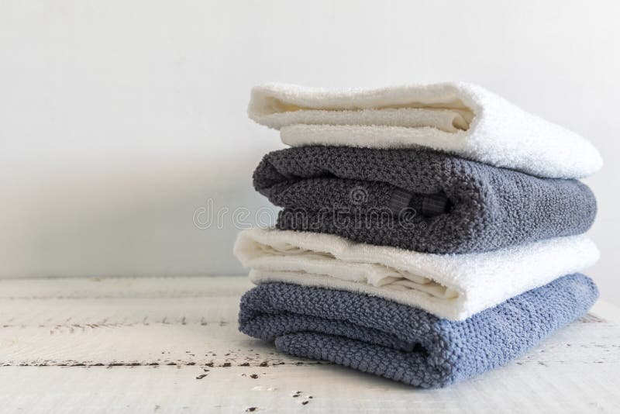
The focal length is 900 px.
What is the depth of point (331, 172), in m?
0.877
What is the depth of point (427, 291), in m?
0.806
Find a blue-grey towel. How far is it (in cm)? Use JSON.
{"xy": [409, 329], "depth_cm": 80.1}
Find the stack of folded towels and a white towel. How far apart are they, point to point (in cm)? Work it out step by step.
Stack of folded towels: pixel (418, 229), depth ≈ 81.6 cm
White towel: pixel (411, 268), depth ≈ 80.2 cm
Difference across the image ≈ 3.6 cm
Depth difference = 81.6 - 80.2 = 1.4 cm
Distance = √(difference across the image² + depth difference²) = √(3.6² + 1.4²) = 3.9 cm
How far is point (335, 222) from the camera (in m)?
0.877
